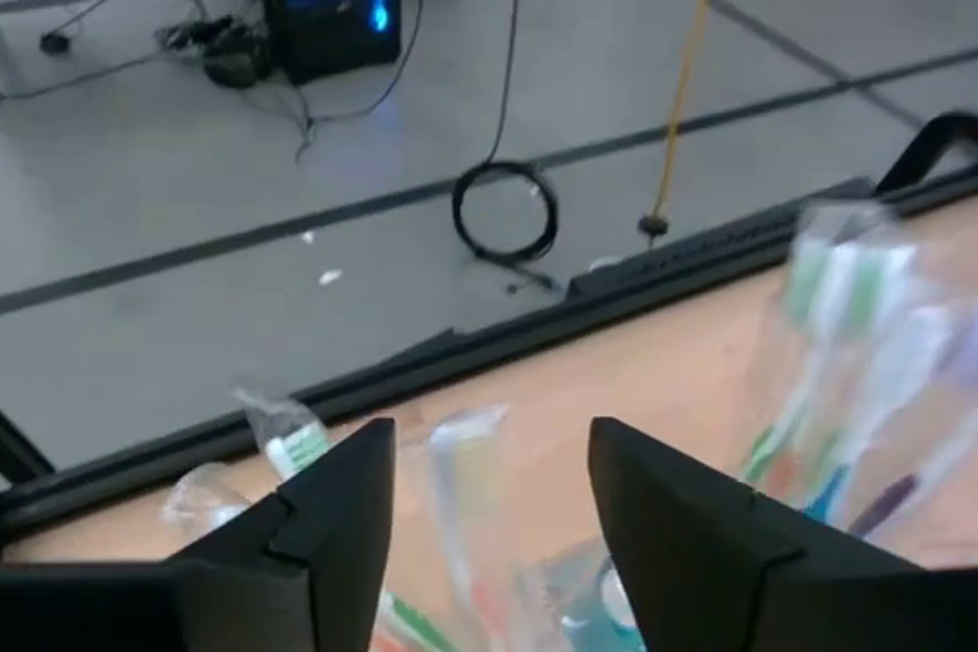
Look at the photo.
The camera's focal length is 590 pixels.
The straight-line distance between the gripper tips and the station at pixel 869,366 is 139 millimetres.
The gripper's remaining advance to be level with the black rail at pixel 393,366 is 220 millimetres.
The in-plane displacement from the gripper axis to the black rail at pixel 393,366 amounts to 35 millimetres left and 79 millimetres down.
